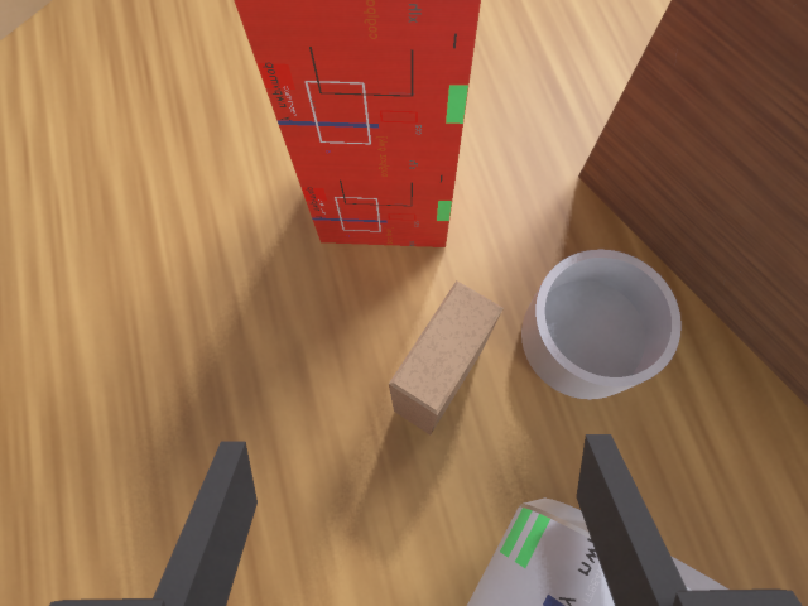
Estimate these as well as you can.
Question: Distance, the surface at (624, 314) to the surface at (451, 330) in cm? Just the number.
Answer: 7.7

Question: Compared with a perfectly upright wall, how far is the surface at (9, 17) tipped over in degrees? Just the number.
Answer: 0

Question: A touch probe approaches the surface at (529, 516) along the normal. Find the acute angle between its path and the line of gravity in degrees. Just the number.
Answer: 77

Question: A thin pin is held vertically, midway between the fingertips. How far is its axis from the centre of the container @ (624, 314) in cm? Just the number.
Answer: 7.3

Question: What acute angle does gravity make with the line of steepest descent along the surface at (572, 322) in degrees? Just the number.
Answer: 90

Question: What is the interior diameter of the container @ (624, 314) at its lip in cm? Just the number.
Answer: 3.7

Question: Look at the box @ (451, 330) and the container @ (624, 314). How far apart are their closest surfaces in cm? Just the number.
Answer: 1.4

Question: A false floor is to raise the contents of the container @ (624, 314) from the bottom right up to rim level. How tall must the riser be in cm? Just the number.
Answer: 1.9

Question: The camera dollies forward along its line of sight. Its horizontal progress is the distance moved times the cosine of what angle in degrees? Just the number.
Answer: 71

